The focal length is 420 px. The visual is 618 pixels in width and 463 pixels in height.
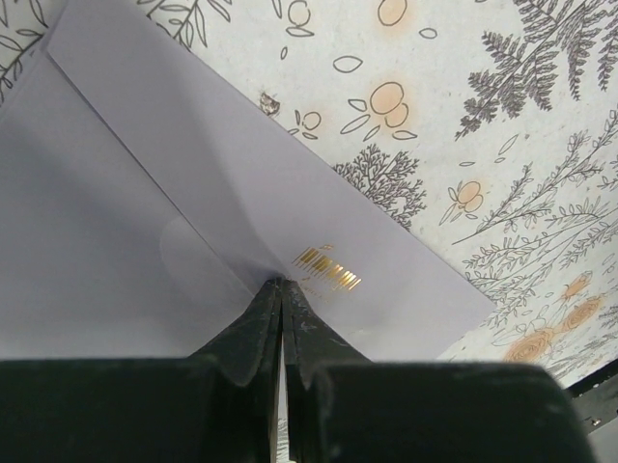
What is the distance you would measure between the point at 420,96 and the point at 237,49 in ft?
0.20

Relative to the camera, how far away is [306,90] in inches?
4.50

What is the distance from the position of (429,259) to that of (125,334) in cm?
12.2

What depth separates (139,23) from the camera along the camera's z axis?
90 mm

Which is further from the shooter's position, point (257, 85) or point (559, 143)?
point (559, 143)

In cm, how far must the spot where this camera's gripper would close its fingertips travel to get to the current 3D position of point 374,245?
3.9

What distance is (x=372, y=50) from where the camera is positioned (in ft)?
0.38

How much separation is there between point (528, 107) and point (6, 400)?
0.17 metres

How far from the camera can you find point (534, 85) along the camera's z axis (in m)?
0.15

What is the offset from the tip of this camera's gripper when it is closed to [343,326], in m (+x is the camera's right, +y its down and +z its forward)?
(0.025, 0.021, 0.033)

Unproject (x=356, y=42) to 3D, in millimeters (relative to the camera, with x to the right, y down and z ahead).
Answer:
(13, -51, 113)

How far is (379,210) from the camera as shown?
0.15 meters

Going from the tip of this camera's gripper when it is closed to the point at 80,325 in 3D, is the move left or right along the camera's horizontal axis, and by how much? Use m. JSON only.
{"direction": "left", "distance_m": 0.063}

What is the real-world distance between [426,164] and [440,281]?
6.5 centimetres

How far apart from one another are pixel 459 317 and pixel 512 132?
0.329ft

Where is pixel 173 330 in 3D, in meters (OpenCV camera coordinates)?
(-0.048, 0.035, 0.144)

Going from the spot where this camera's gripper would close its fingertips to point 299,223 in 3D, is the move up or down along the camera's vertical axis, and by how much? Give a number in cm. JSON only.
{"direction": "up", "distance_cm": 2.3}

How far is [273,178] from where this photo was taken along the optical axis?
12.5 centimetres

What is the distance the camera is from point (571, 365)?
324mm

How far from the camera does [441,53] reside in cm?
12.5

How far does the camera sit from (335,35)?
10.9 centimetres

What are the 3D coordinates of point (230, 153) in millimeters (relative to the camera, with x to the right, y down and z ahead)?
(-22, -22, 115)

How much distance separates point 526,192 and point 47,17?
6.94 inches

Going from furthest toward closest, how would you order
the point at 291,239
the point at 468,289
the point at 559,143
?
the point at 468,289 > the point at 559,143 > the point at 291,239

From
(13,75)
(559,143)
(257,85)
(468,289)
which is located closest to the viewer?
(13,75)

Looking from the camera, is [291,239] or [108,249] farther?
[291,239]

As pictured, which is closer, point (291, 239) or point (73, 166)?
point (73, 166)
